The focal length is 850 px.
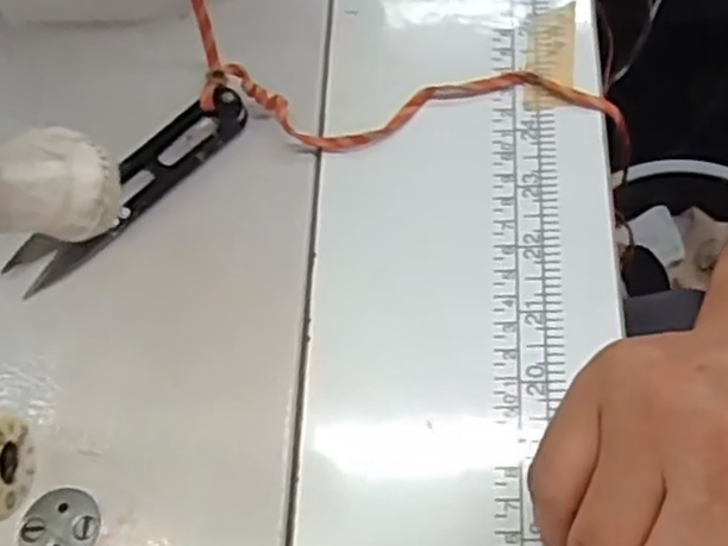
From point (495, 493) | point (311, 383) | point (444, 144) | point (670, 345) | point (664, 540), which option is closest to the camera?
point (664, 540)

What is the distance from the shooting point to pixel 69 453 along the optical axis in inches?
11.27

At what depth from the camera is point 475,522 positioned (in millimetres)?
253

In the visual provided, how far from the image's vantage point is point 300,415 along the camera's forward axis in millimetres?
278

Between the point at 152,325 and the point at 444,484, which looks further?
the point at 152,325

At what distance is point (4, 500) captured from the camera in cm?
15.2

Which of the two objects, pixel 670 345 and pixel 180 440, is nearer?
pixel 670 345

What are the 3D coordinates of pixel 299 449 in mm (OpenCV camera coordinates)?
(-20, 56, 272)

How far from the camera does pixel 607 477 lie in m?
0.196

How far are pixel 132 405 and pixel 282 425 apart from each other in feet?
0.169

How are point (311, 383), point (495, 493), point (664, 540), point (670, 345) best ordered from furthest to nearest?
point (311, 383)
point (495, 493)
point (670, 345)
point (664, 540)

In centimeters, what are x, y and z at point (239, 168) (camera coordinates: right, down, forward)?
(-4.5, -3.8, 32.4)

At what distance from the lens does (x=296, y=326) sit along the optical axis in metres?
0.294

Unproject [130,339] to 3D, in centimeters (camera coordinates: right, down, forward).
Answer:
(-7.9, 2.3, 30.3)

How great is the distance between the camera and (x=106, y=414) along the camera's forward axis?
11.49 inches

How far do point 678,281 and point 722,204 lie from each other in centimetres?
9.5

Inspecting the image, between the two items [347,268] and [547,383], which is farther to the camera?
[347,268]

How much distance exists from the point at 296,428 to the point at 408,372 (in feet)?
0.131

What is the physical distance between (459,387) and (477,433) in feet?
0.055

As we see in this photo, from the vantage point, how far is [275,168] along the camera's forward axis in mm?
325

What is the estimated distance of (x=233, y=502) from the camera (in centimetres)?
27.1

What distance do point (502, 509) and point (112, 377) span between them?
0.454 ft
